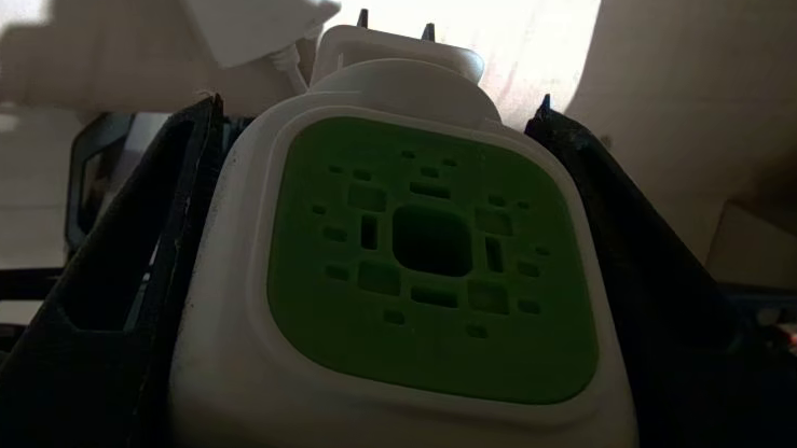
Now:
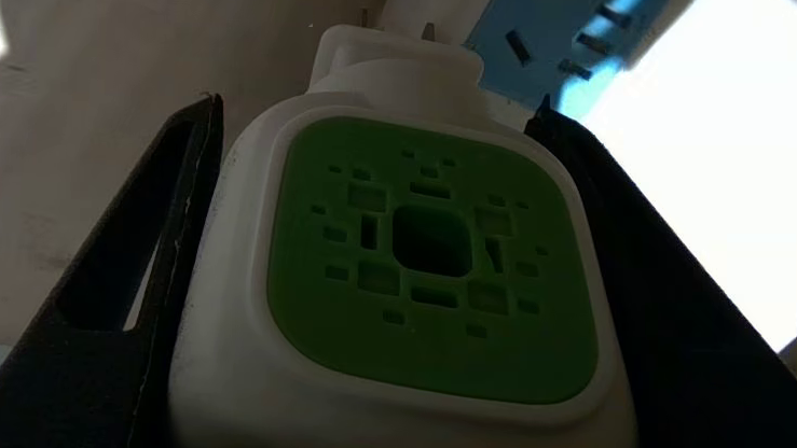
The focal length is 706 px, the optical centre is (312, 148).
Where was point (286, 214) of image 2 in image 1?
on the gripper
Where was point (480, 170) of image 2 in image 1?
on the gripper
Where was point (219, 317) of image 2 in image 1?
on the gripper
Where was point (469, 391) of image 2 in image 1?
on the gripper
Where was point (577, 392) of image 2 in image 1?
on the gripper
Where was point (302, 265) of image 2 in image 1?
on the gripper
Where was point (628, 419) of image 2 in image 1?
on the gripper
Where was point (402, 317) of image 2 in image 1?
on the gripper
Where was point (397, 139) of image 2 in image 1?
on the gripper
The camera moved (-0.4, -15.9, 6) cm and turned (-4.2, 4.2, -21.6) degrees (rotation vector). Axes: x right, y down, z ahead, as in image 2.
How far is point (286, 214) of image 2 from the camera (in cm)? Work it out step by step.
Same point in image 1: it moves with the camera, so can't triangulate
Depth ≈ 8.3 cm
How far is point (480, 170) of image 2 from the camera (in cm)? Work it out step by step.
Same point in image 1: it moves with the camera, so can't triangulate
Depth ≈ 9.3 cm
